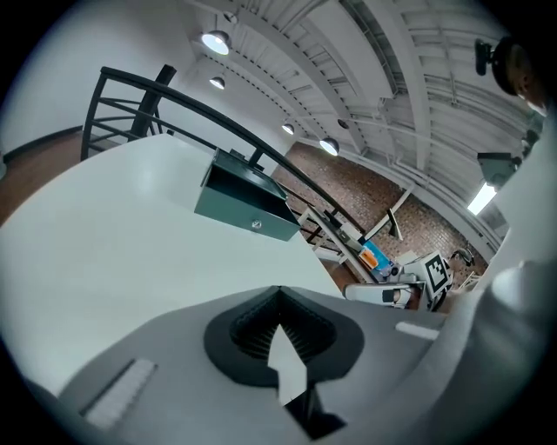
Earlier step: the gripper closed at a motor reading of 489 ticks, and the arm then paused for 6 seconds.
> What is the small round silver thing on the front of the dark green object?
It looks like a small metal knob or lock.
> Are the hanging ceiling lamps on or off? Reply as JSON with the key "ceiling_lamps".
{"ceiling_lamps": "on"}
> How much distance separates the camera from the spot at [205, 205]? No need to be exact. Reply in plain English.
Measured from the camera, the spot at [205, 205] is 20 cm away.
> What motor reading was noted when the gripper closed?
The gripper closed at a motor reading of 489 ticks.
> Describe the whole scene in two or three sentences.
A wide-angle view looks across a white tabletop with a dark green box-like object near its far edge, and part of the gripper fills the bottom of the frame. Behind the table are black railings, a brick wall and some cluttered equipment. Bright lamps hang from a white ceiling with exposed beams.
